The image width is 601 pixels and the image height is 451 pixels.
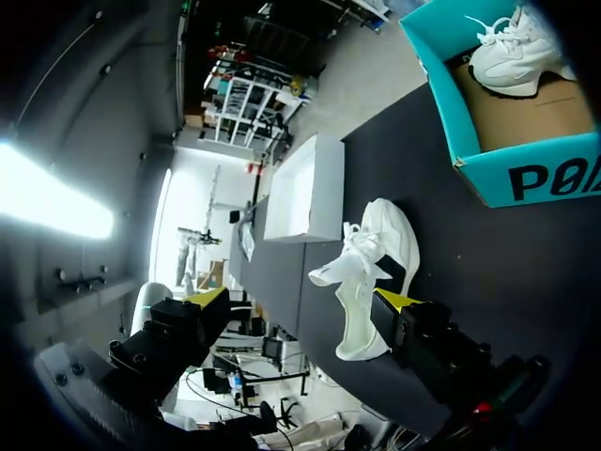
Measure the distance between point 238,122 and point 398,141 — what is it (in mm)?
4131

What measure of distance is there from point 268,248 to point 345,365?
78.0cm

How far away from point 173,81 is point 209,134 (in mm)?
1934

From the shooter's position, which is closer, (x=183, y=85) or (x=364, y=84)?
(x=364, y=84)

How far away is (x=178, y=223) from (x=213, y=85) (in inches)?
129.82

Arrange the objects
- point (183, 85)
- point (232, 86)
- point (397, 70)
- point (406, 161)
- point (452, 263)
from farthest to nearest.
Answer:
point (183, 85) → point (232, 86) → point (397, 70) → point (406, 161) → point (452, 263)

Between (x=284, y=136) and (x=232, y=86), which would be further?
(x=284, y=136)

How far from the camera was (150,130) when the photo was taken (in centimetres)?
337.5

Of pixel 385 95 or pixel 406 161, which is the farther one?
pixel 385 95

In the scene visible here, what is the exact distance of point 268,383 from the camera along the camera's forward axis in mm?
2581

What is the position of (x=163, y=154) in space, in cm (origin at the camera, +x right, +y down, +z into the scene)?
(-349.0, -169.1, 392.5)

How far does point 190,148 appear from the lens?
13.885ft

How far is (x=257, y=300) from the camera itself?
113.1 centimetres

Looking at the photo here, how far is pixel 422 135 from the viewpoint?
12.20 inches

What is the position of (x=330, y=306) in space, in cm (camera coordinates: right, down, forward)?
(7.4, 22.8, 49.7)

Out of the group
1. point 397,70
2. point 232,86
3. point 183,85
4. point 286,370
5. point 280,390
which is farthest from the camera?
point 183,85

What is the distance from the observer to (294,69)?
106.56 inches

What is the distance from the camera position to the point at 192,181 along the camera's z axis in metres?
4.306

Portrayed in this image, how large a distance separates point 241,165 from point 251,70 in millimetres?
2892

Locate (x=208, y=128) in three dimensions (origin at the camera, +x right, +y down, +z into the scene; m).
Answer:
(-2.492, -2.467, 4.426)

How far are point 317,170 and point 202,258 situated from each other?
434.4cm

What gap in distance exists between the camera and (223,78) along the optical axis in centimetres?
235.5

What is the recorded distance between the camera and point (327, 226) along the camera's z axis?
19.39 inches
